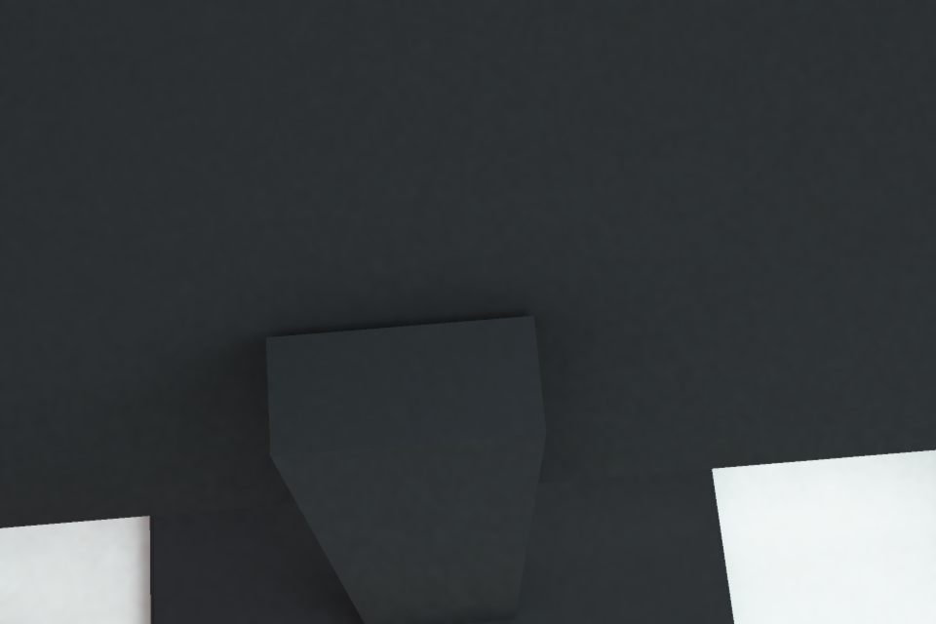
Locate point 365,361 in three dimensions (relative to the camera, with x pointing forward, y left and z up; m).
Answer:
(0.290, 0.021, -0.010)

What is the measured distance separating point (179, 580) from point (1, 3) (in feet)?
1.310

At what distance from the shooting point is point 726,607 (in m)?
0.539

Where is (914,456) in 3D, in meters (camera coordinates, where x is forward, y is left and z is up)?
(0.569, -0.178, -0.058)

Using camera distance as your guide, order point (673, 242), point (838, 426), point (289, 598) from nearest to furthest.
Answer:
point (673, 242)
point (838, 426)
point (289, 598)

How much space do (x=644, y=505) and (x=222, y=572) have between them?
0.539ft

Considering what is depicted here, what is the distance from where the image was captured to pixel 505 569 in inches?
17.01

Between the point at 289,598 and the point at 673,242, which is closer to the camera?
the point at 673,242

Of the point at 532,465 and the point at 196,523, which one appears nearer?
the point at 532,465

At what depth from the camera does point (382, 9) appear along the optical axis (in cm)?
18.2

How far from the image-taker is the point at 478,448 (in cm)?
29.2

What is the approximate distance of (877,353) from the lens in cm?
34.4

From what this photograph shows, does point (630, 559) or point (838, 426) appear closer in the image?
point (838, 426)

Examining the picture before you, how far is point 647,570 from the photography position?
0.544 meters

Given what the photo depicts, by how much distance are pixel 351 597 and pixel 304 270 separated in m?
0.217

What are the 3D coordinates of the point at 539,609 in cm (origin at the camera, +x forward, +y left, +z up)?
(54.0, -2.7, -11.3)

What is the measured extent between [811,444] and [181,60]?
284 millimetres

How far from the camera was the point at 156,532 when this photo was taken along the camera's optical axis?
1.807ft

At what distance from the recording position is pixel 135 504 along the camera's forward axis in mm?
426

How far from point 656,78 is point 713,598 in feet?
1.213

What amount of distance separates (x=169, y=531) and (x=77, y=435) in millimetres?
207

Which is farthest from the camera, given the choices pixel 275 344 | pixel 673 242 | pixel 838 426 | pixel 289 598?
pixel 289 598

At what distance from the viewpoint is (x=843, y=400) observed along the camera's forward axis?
38.2 cm
